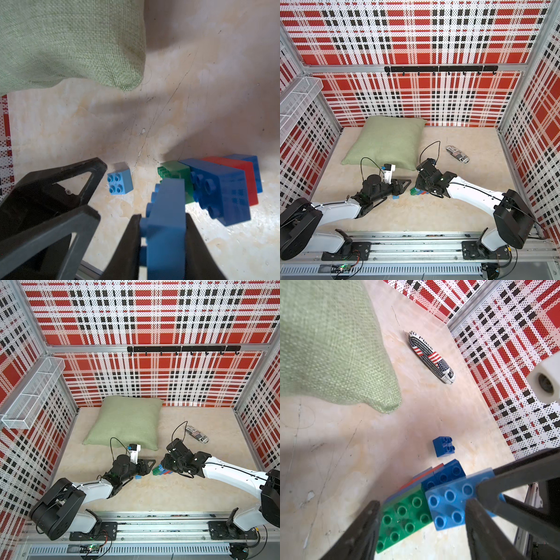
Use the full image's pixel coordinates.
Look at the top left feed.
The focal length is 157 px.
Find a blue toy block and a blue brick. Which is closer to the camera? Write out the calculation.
Blue toy block: at (220, 191), depth ≈ 11.1 cm
Blue brick: at (166, 242), depth ≈ 7.3 cm
Depths: 7.3 < 11.1
Closer to the camera: blue brick
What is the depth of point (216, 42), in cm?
17.8
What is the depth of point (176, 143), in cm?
21.0
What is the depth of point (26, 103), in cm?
41.5
